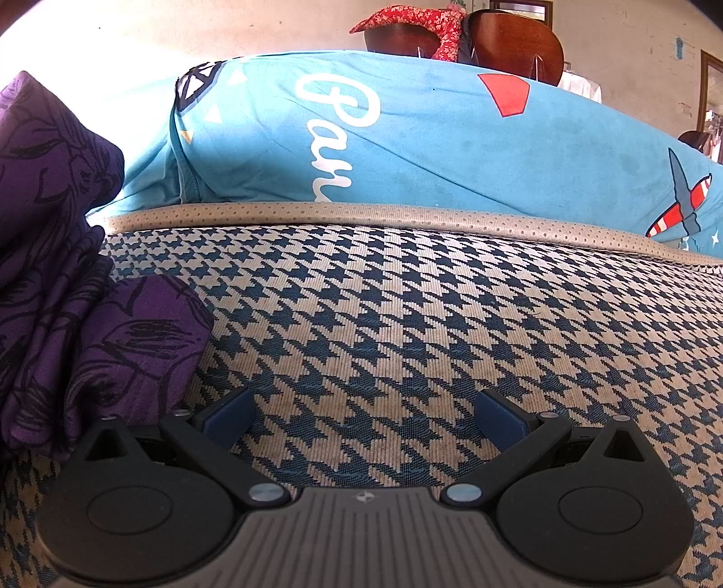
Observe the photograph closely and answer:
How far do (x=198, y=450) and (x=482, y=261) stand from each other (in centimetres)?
23.0

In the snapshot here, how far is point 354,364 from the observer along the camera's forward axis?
16.5 cm

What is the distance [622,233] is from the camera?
0.300 metres

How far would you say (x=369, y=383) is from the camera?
0.512ft

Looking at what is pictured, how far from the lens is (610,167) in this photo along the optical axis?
0.283 metres

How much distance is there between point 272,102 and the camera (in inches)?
10.71

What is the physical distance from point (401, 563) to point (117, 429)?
0.077 meters

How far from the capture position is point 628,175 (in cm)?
28.4

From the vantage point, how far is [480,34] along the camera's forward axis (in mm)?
722

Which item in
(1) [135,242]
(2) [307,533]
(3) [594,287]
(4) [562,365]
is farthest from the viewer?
(1) [135,242]

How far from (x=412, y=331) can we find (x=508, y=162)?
22.6 cm

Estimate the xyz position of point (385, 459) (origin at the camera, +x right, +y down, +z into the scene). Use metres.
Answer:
(0.009, 0.059, 0.127)

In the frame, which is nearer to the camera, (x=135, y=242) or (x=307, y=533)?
(x=307, y=533)

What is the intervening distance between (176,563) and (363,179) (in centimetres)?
31.6

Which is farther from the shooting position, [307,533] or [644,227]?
[644,227]

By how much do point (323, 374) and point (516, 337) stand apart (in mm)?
111

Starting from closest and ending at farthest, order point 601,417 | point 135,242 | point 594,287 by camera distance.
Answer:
point 601,417
point 594,287
point 135,242

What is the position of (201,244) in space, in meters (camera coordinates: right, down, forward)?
(-0.135, -0.058, 0.253)

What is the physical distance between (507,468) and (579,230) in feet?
1.088

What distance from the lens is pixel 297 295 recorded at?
0.666ft

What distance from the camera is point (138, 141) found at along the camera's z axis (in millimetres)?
276

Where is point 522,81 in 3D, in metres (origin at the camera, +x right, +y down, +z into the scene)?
(0.169, -0.247, 0.267)

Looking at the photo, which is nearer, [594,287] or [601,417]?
[601,417]
